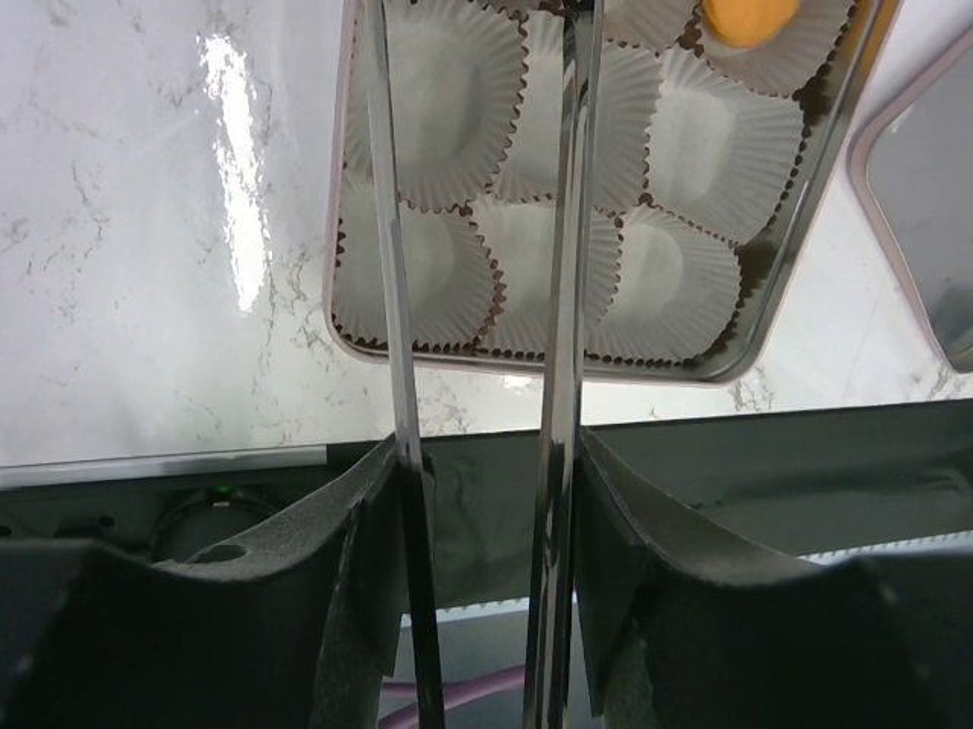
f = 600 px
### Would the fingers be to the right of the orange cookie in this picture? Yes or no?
no

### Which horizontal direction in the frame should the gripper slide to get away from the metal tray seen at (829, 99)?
left

